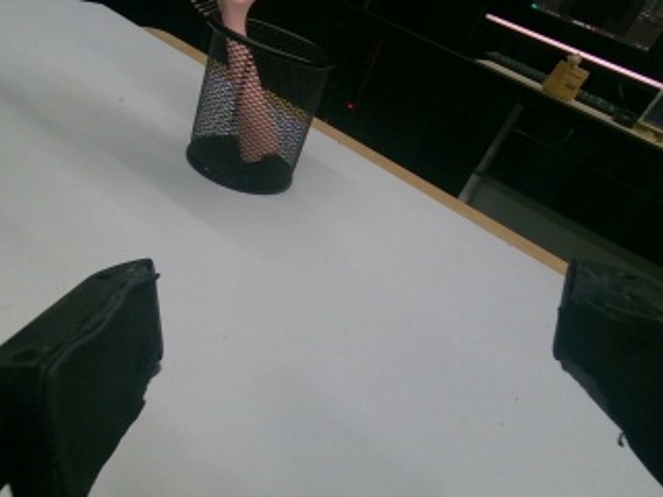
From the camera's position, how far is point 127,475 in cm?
14.1

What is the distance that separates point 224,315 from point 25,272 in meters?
0.087

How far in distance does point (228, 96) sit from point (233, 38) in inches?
1.39

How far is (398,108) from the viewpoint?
176.7cm

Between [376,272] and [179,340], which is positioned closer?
[179,340]

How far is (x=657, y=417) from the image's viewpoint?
65mm

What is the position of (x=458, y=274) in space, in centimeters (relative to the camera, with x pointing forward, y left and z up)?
(33.9, -9.5, -1.9)

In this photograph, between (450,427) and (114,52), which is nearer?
(450,427)

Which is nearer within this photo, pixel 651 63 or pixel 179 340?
pixel 179 340

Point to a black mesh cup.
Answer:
(253, 102)

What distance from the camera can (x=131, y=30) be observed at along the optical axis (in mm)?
554

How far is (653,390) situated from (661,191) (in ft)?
5.715

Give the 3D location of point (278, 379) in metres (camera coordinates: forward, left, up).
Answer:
(0.195, 0.023, -0.057)

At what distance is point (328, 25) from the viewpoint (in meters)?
1.674

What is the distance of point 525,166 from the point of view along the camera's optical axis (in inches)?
64.13

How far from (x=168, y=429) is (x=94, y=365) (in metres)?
0.106

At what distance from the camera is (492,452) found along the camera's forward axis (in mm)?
207

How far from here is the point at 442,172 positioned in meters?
1.738
